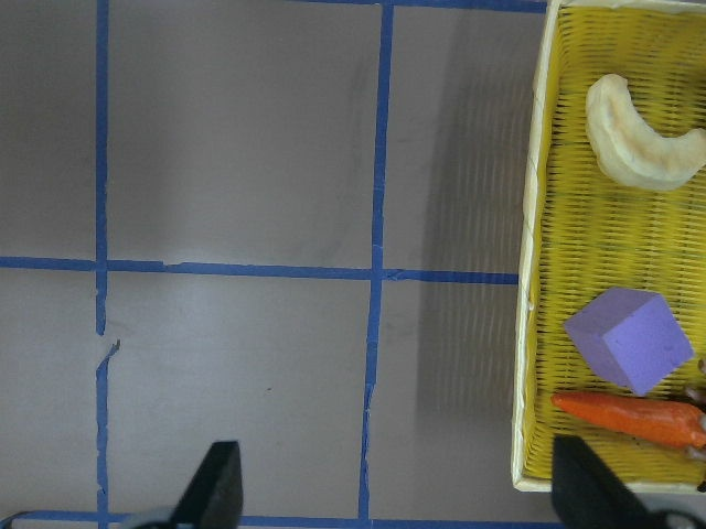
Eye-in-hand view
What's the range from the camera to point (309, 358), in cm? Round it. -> 47
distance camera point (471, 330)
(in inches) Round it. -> 18
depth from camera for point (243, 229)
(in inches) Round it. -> 18
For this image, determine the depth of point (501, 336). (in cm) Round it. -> 47
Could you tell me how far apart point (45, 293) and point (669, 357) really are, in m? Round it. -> 0.53
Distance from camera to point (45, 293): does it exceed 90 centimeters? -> no
